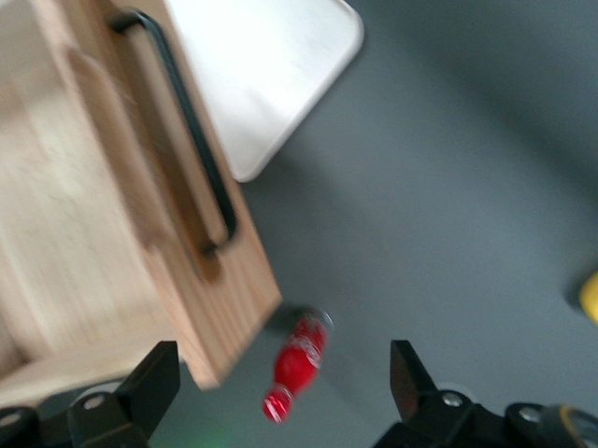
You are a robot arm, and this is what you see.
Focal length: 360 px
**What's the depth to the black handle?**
Somewhere near 9.3 in.

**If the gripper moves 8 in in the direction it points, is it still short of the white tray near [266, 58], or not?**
yes

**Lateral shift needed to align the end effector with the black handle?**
That's 4.3 in left.

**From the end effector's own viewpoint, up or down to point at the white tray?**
Shift up.

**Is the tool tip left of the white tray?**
no

